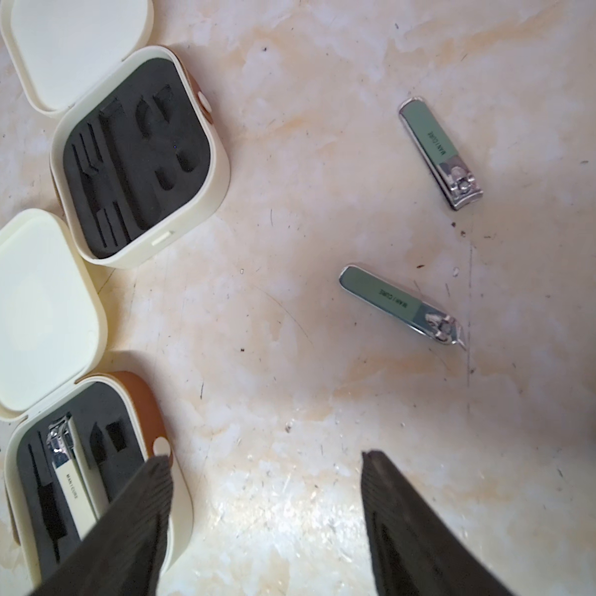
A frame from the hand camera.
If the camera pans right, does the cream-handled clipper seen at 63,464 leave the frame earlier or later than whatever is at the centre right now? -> earlier
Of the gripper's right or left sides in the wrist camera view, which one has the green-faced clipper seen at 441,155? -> right
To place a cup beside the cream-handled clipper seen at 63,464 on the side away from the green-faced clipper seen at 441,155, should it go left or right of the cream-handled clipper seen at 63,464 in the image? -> left
